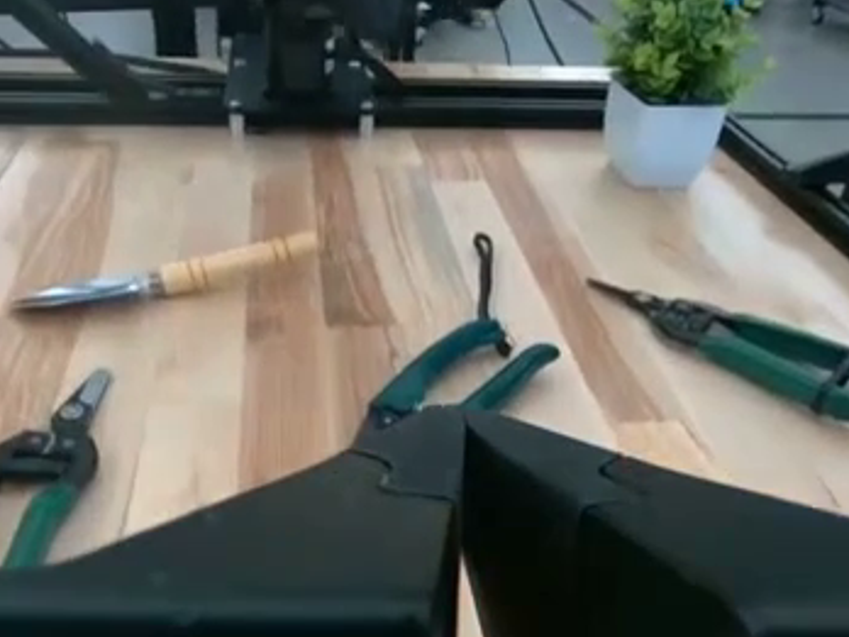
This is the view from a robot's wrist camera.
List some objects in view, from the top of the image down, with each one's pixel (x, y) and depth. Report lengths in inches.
- wooden-handled knife: [186, 277]; 17.6 in
- green-handled pruning shears: [406, 391]; 14.9 in

